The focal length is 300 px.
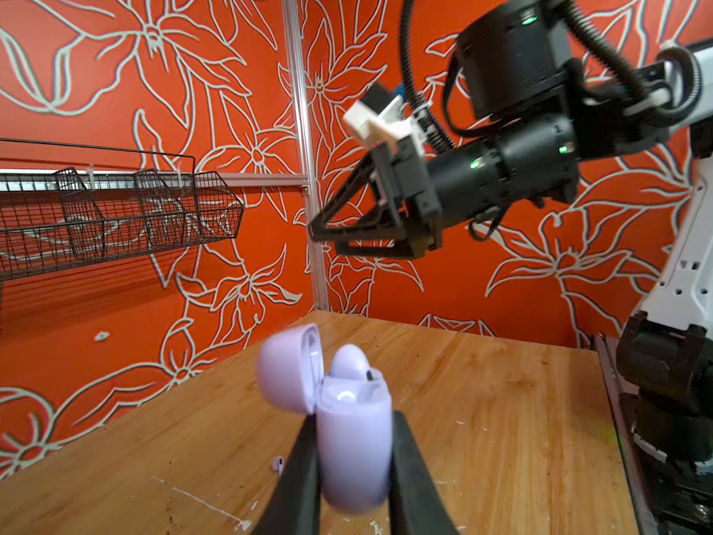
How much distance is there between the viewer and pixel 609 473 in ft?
1.146

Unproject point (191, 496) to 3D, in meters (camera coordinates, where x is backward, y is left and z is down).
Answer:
(-0.371, 0.201, 0.261)

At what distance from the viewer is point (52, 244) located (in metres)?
0.468

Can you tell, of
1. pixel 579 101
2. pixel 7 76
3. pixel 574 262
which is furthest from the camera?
pixel 574 262

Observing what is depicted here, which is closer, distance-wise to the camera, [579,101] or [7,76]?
[579,101]

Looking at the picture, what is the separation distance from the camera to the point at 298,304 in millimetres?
959

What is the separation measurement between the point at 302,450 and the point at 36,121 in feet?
2.152

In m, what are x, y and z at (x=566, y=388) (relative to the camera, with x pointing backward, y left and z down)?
(-0.492, -0.336, 0.181)

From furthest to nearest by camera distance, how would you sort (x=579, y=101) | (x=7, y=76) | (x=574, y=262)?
(x=574, y=262) > (x=7, y=76) > (x=579, y=101)

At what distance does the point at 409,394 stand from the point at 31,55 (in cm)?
77.2

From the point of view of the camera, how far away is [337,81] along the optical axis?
839 mm

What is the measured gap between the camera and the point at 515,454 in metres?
0.385

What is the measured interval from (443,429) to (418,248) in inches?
11.88

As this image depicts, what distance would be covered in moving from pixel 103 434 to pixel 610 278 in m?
0.963

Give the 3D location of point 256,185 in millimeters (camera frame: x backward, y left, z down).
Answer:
(-789, 265, -205)

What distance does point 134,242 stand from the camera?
0.560 metres

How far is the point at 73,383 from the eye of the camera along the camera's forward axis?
508 mm

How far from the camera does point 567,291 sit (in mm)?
659

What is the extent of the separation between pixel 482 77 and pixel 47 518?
62.7cm

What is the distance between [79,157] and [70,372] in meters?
0.337

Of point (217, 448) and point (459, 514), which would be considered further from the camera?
point (217, 448)

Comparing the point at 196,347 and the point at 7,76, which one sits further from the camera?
the point at 196,347

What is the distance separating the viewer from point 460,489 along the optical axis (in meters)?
0.348
